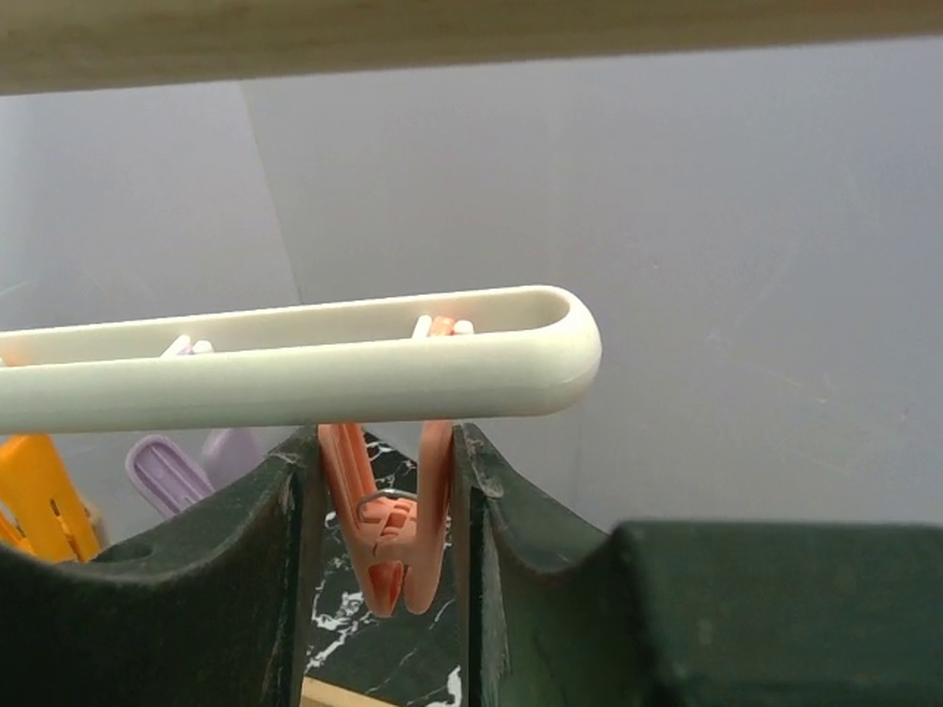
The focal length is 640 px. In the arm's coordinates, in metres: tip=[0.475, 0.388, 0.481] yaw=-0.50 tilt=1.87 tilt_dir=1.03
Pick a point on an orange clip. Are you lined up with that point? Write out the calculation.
Orange clip: at (391, 522)
Going straight down, the gripper lands at: (387, 435)
Gap right in the image ≈ 0.000 m
Gap up in the image ≈ -0.016 m
Image right, in the arm's axes = (cos(yaw), sin(yaw)) = (cos(-0.50), sin(-0.50)) = (0.878, -0.479)
Image up, in the arm's axes = (-sin(yaw), cos(yaw)) = (0.479, 0.878)
Move = gap right · image right + gap up · image up = 0.000 · (0.878, -0.479) + (-0.016) · (0.479, 0.878) = (-0.008, -0.014) m
Target = tip + move = (0.475, 0.388) + (-0.008, -0.014) = (0.467, 0.374) m
Length of the move = √((-0.008)² + (-0.014)²) = 0.016 m
Lined up (within 0.02 m)? 0.016 < 0.02, so yes
